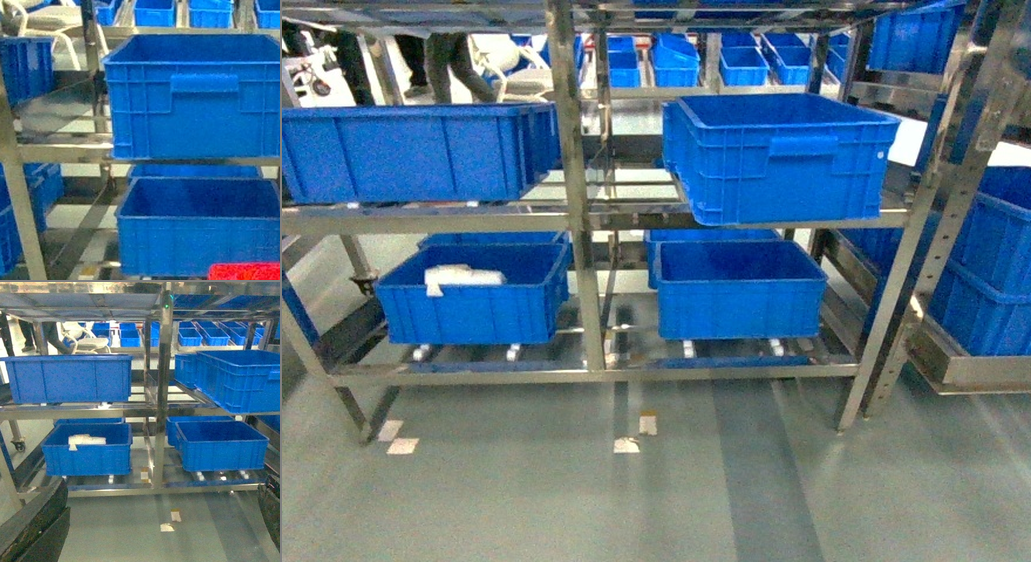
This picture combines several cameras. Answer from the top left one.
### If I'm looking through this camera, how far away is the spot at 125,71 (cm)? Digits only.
77.9

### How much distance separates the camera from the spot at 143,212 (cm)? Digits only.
142.3

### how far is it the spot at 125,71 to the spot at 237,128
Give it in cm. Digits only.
20.0

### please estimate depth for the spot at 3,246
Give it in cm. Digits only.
124.3

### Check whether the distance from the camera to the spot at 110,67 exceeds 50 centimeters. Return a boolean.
true

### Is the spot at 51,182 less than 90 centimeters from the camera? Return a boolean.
false

